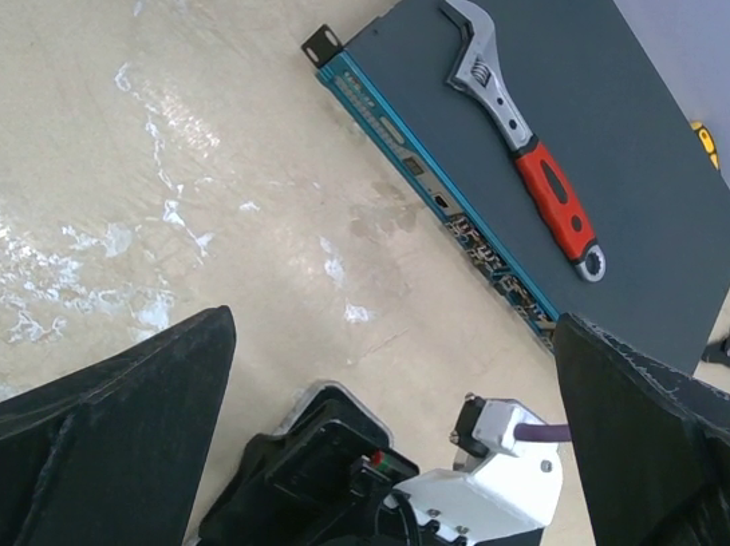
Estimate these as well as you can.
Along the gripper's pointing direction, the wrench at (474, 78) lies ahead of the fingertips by 0.289 m.
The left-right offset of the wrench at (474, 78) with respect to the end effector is 0.048 m to the right.
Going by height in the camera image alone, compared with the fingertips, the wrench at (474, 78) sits higher.
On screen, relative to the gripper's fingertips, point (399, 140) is higher.
